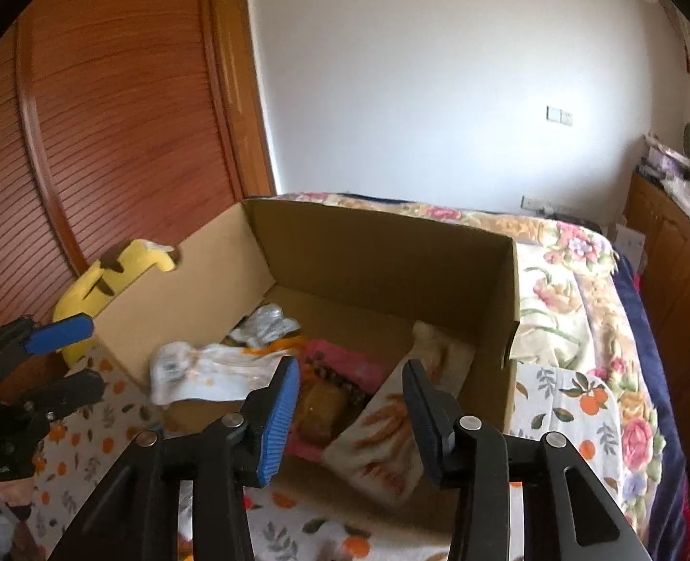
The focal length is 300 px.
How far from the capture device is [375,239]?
289 mm

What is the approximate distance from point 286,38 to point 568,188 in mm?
2047

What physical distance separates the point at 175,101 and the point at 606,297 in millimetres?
1479

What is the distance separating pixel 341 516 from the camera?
0.566ft

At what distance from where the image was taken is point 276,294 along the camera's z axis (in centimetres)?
38.5

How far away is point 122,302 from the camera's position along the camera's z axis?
0.706ft

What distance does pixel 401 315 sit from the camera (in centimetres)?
32.8

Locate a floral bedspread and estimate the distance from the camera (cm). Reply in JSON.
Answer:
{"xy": [565, 268], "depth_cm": 76.7}

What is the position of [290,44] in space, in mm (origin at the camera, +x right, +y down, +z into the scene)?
(-365, -1559, 1485)

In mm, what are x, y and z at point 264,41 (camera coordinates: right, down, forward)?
(-566, -1652, 1512)

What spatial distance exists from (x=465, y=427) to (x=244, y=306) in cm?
32.6

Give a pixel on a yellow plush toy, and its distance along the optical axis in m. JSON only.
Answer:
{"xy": [112, 273], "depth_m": 0.529}

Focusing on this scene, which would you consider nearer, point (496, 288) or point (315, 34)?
point (496, 288)

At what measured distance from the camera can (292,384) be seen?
10.2 cm

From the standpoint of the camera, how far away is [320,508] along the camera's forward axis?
0.587 ft

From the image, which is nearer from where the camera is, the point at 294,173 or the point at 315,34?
the point at 315,34

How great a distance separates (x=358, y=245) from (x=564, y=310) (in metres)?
0.67

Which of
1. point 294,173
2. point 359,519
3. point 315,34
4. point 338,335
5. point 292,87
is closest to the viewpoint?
point 359,519

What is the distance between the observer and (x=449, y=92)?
1.39 metres

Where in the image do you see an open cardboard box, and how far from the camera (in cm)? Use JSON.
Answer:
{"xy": [383, 258], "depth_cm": 29.6}
